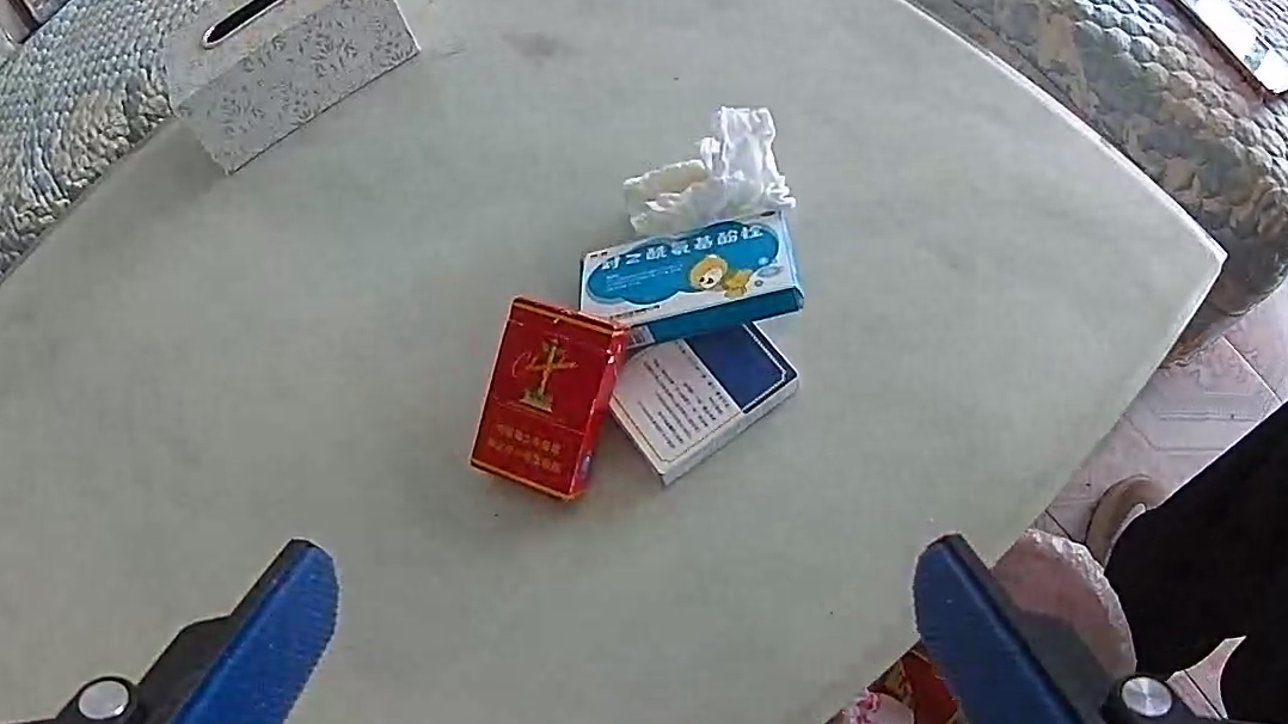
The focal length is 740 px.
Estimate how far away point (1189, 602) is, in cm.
45.4
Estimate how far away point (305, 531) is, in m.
0.371
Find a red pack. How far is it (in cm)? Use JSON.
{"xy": [545, 396], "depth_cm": 34.2}
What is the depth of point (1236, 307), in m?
0.504
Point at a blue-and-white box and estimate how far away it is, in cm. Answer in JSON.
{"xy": [705, 403], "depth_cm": 34.7}
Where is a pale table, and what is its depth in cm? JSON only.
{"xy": [274, 490], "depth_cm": 38.5}
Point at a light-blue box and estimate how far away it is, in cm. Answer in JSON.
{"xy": [694, 274], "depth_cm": 35.8}
